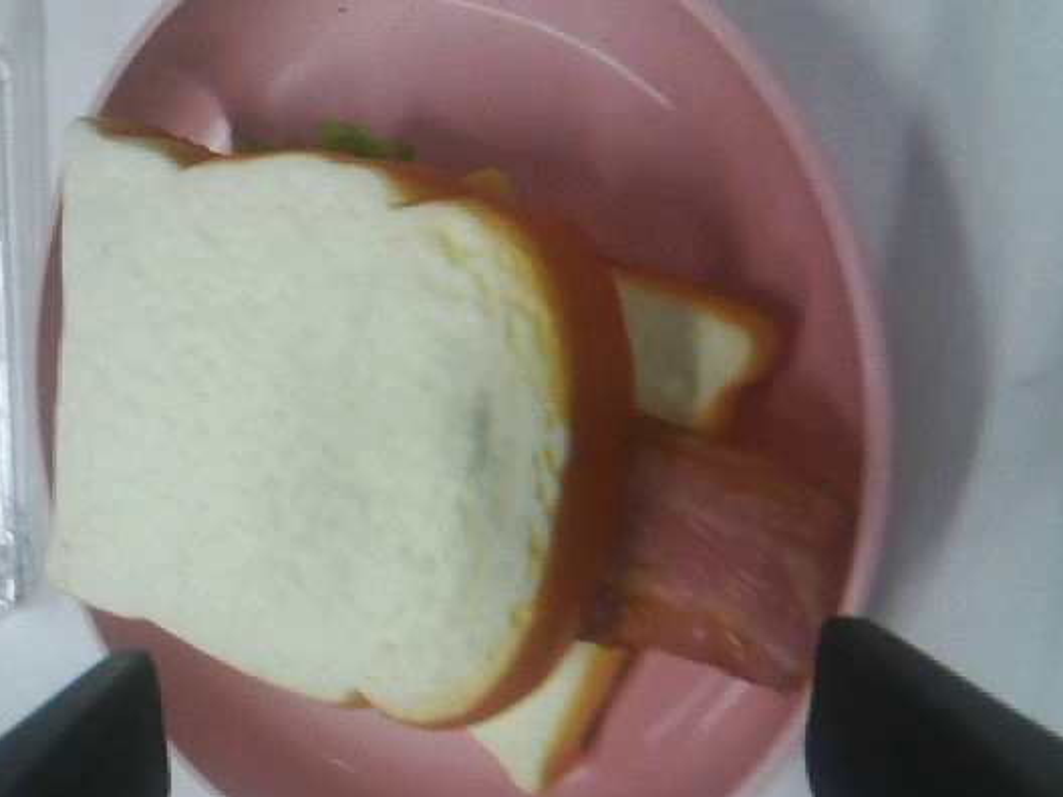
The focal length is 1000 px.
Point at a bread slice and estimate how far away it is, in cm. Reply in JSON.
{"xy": [343, 401], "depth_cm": 17.6}
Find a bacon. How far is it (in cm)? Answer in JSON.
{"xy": [729, 564], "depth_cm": 17.5}
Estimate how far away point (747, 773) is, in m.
0.173
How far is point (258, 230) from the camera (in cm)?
18.1
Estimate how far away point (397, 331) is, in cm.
16.7
